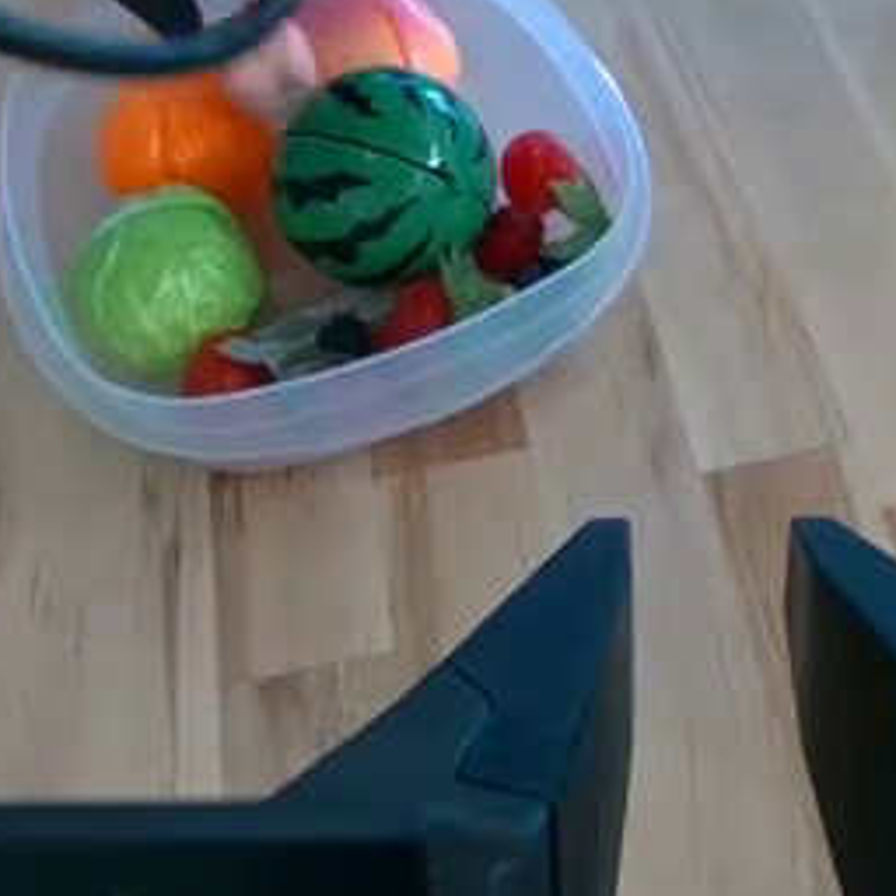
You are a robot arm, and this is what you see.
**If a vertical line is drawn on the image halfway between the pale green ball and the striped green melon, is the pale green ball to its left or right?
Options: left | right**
left

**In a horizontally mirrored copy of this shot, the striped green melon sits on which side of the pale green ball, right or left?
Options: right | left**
left

